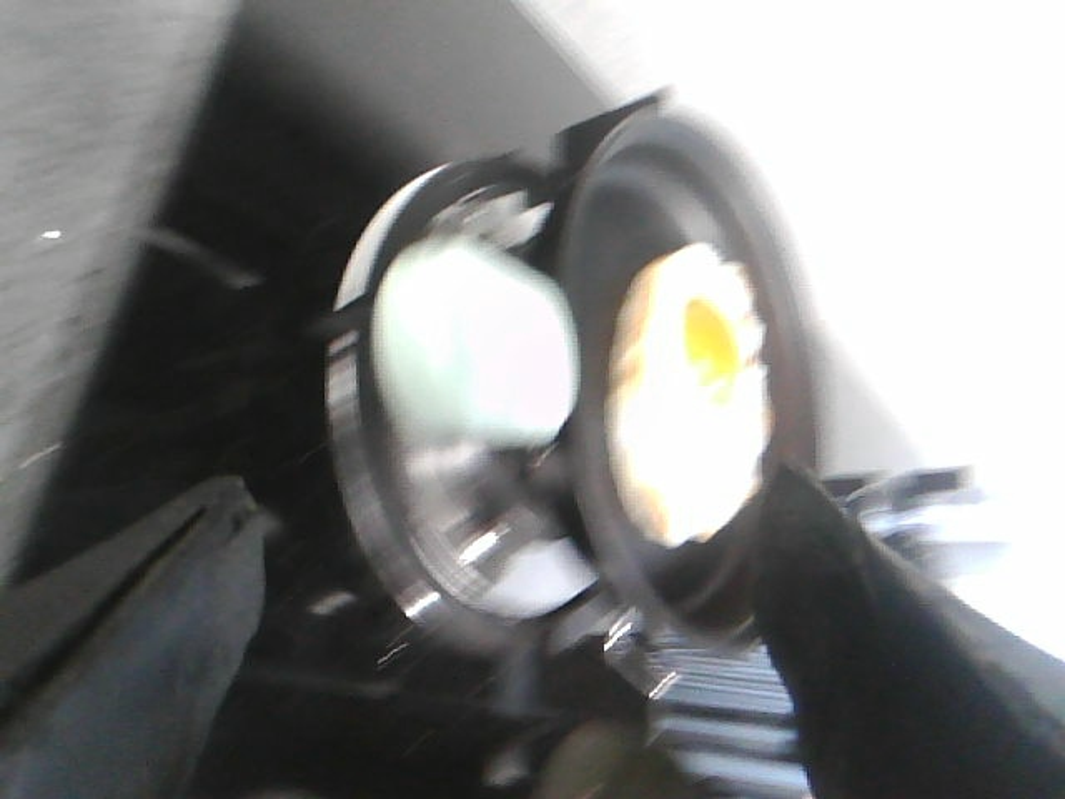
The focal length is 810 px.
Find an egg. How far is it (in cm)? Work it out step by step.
Location: (689, 411)
Edge pixels: (674, 252), (698, 540)
Span in pixels = √((698 - 674)² + (540 - 252)²) = 289 px
Real span ≈ 10.0 cm
Distance from the camera = focal length × real span / span in pixels = 810 × 10.0 / 289 = 28.0 cm
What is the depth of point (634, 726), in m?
0.35
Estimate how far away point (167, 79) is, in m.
0.23
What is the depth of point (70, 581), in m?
0.08
